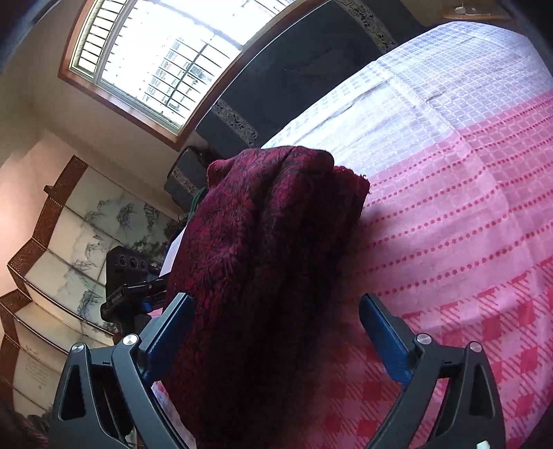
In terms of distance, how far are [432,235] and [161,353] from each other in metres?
0.141

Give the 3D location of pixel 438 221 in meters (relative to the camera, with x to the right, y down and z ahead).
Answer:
(0.088, -0.006, 0.090)

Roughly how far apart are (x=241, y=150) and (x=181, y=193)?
0.762 metres

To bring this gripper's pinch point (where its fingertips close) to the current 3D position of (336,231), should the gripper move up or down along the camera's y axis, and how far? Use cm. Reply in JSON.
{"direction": "up", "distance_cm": 3.7}

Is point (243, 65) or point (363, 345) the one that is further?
point (243, 65)

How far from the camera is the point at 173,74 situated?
1.251 meters

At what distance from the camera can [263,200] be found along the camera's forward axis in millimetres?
117

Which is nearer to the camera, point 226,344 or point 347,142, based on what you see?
point 226,344

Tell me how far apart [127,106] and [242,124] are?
3.970 ft

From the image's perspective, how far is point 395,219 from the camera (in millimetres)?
114

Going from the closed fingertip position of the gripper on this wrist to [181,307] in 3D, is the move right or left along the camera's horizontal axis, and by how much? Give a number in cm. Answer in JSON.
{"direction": "left", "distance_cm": 4.8}

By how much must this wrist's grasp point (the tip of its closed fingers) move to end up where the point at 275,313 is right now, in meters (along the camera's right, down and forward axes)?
(-0.001, 0.006, -0.024)

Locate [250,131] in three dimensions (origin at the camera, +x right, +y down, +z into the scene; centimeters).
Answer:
(-16.0, -64.2, 123.3)

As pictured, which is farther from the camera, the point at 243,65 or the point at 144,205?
the point at 144,205

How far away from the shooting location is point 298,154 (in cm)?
11.9

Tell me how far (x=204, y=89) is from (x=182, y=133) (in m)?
0.426

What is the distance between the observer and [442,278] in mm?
76

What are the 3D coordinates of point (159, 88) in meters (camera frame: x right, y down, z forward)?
(-1.028, -1.278, 1.344)

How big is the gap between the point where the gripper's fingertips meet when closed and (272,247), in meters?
0.040

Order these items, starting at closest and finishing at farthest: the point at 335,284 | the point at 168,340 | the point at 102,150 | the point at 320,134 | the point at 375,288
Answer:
the point at 168,340 < the point at 375,288 < the point at 335,284 < the point at 320,134 < the point at 102,150

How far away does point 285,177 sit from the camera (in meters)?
0.115

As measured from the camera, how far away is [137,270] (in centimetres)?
22.3

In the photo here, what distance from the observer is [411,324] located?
78mm

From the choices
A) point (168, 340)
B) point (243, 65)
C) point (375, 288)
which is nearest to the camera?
point (168, 340)

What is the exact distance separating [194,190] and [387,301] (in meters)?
1.787

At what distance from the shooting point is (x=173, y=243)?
748mm

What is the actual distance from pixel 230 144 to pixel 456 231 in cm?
144.3
